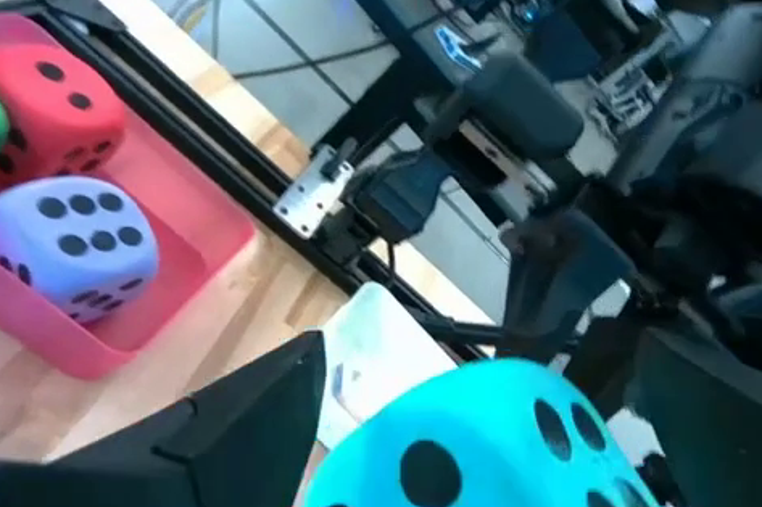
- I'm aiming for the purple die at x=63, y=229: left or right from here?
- Left.
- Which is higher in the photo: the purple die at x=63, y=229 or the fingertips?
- In the photo, the purple die at x=63, y=229 appears higher than the fingertips.
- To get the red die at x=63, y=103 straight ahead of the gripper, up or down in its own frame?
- For pointing at the red die at x=63, y=103, the required vertical shift in the end effector's frame is up.
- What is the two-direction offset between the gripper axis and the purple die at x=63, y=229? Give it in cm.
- Shift 25 centimeters to the left and 4 centimeters down.
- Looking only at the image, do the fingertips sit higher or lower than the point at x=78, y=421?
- In the image, the fingertips appear higher than the point at x=78, y=421.
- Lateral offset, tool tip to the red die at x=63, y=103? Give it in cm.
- My estimate is 29 centimeters to the left.
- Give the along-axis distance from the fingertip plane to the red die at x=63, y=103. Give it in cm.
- 30 centimeters or so.
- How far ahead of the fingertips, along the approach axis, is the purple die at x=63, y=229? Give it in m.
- About 0.22 meters.
